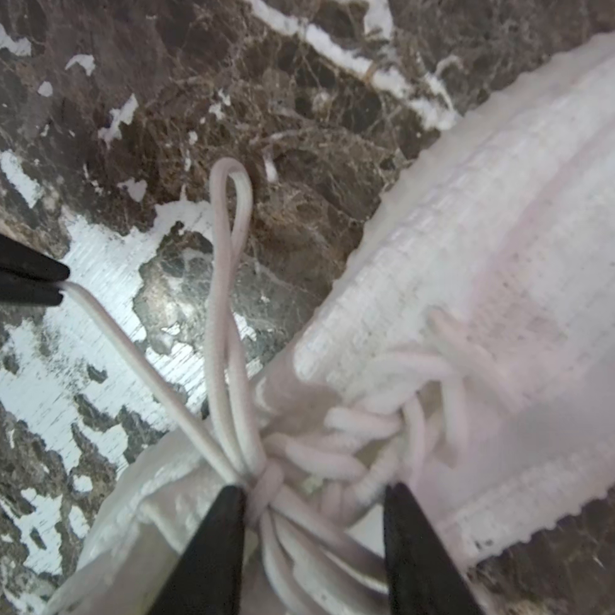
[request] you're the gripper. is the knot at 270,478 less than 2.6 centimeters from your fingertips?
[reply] yes
